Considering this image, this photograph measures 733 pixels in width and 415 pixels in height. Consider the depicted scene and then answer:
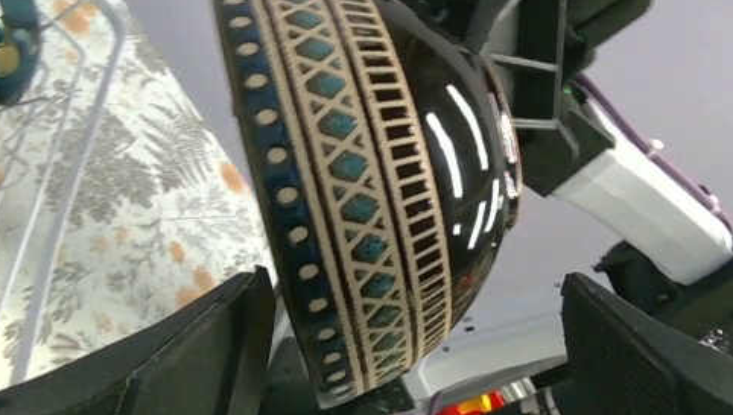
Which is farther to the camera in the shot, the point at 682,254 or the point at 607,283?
the point at 607,283

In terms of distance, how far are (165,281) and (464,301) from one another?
0.489 m

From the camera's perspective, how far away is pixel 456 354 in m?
0.556

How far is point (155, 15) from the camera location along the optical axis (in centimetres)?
82.1

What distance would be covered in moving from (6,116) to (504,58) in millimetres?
436

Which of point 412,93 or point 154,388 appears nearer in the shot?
point 154,388

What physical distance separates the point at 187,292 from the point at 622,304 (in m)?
0.547

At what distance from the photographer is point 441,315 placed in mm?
143

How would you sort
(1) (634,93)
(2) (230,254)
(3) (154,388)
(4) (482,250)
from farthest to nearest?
(1) (634,93) → (2) (230,254) → (4) (482,250) → (3) (154,388)

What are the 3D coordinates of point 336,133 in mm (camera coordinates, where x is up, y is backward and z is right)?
(14, -120, -5)

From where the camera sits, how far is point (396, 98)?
0.126 meters

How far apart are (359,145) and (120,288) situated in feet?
1.548

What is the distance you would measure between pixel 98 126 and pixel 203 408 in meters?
0.561

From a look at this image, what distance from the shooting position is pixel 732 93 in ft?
2.471

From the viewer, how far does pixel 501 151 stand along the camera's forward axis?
0.147 m

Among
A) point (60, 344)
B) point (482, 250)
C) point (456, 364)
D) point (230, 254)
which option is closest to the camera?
point (482, 250)

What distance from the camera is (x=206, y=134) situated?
78.1cm

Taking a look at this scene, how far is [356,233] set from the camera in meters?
0.123

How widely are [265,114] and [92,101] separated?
1.840 ft

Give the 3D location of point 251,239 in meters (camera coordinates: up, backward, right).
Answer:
(-0.036, -0.765, -0.130)

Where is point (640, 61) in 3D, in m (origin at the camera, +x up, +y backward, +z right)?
(0.175, -0.752, 0.328)

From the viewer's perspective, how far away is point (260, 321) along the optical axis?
0.458 ft

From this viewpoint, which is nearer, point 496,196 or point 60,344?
point 496,196
